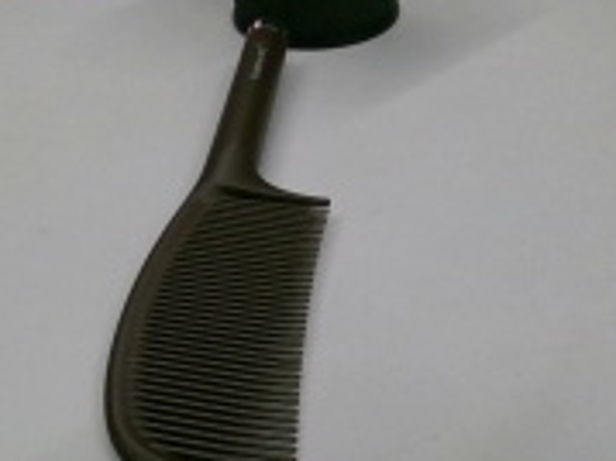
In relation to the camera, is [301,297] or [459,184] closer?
[301,297]

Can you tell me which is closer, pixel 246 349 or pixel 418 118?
pixel 246 349

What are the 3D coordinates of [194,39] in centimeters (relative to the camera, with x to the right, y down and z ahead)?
(-5.7, -9.4, 36.3)

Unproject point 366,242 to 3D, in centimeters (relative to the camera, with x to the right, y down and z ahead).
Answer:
(1.8, 0.4, 24.1)

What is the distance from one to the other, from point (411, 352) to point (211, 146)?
0.109 m

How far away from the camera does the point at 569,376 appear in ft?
0.651

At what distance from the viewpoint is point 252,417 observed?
18.6 cm

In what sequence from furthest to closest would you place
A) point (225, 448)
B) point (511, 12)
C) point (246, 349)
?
point (511, 12), point (246, 349), point (225, 448)

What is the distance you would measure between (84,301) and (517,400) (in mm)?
124

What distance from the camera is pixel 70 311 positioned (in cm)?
21.7

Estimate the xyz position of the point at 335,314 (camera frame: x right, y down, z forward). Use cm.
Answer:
(0.7, 2.4, 21.6)

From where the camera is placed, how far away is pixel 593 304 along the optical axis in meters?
0.219

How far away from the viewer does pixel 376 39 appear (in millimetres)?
359

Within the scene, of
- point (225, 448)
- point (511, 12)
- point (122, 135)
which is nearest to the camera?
point (225, 448)

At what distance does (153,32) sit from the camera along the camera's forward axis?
37.2 centimetres

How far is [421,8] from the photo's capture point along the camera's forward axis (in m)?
0.385

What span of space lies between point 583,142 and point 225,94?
0.468ft

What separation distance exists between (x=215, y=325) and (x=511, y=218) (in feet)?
0.347

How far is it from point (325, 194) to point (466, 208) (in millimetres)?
47

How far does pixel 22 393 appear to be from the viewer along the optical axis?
19.3cm

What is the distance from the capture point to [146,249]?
0.239 meters

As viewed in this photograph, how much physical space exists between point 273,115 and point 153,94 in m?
0.057
